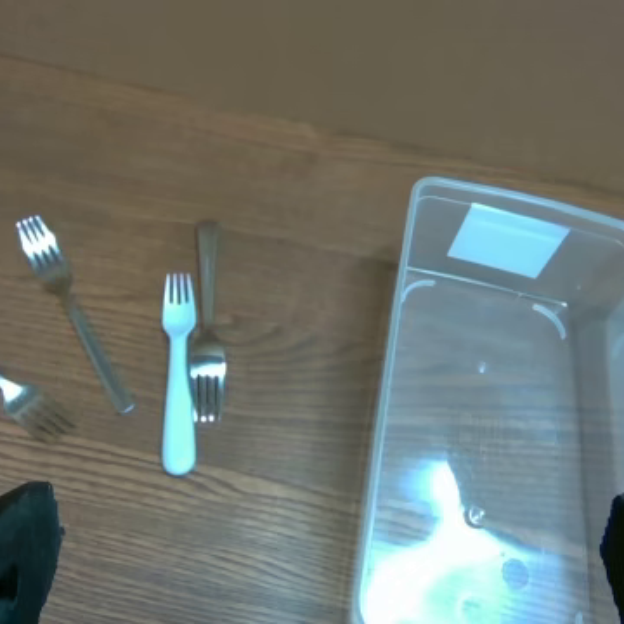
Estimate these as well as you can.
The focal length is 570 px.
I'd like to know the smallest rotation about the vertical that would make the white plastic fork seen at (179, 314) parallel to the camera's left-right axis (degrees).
84
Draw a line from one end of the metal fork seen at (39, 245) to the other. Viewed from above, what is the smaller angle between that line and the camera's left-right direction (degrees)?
57
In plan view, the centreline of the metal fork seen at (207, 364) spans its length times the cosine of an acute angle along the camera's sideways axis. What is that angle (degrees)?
86
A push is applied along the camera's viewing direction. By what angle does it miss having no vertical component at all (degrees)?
56
